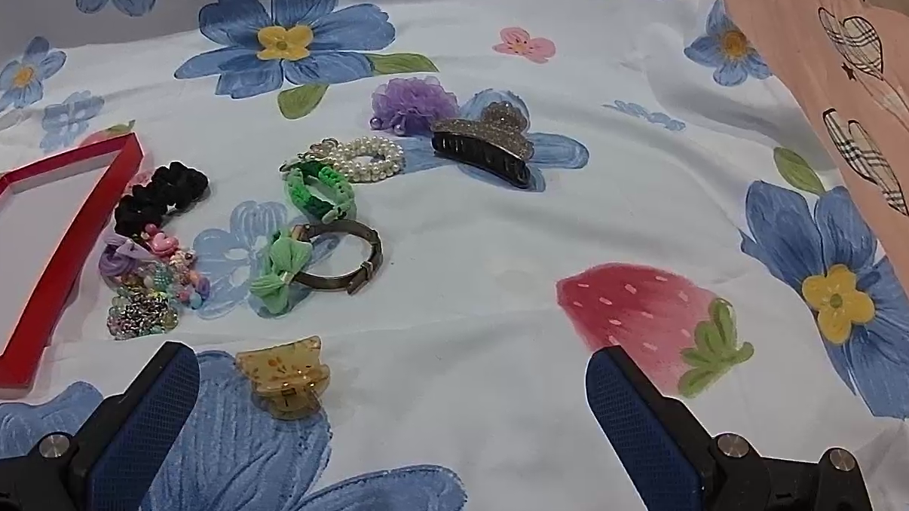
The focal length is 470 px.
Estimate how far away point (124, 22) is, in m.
0.55
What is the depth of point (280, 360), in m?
0.21
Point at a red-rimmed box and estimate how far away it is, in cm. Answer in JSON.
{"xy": [22, 248], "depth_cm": 33.2}
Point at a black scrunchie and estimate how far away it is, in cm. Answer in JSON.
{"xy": [172, 187], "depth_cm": 34.9}
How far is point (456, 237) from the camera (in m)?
0.30
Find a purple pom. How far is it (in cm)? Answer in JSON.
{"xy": [411, 105], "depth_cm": 40.4}
